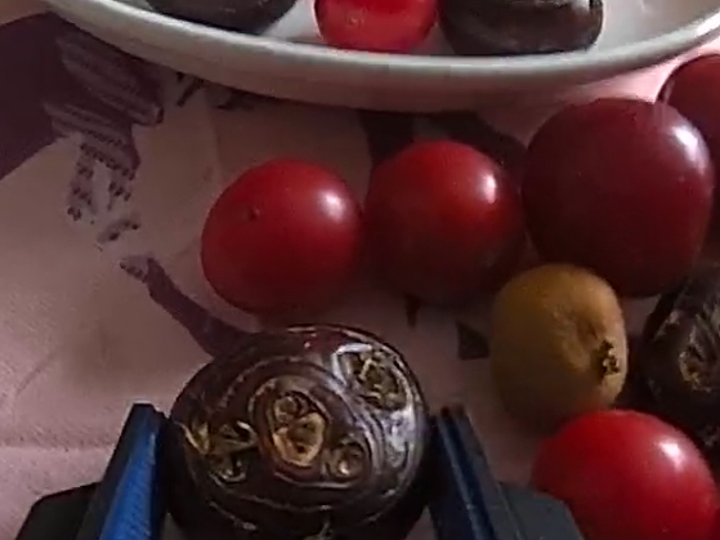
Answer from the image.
distance from camera to the red cherry tomato @ x=281, y=236: 5.4 inches
the red cherry tomato @ x=281, y=236 width estimate: 1.1 inches
